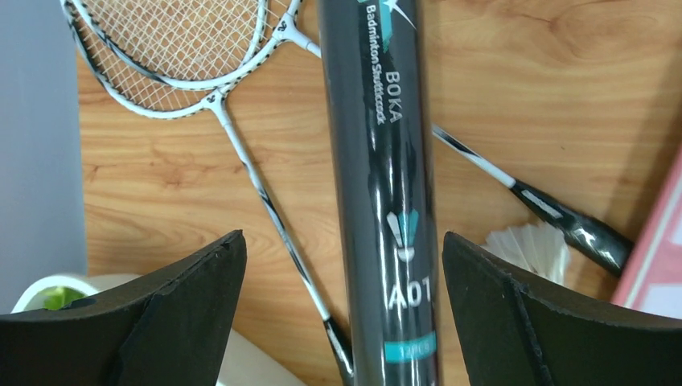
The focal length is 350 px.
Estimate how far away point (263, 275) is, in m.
0.314
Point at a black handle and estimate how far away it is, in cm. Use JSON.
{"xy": [590, 236], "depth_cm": 22.8}
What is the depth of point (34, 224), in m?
0.354
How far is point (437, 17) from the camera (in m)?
0.256
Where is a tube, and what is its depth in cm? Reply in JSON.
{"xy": [370, 28], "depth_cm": 19.0}
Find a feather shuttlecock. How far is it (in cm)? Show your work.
Location: (529, 245)
Opposite edges: (500, 230), (570, 261)
Size in the image = √((570 − 500)² + (261 − 230)²) = 77 px
True size ≈ 5.0 cm
Distance from the camera = focal length × true size / size in the image = 350 × 5.0 / 77 = 22.7 cm
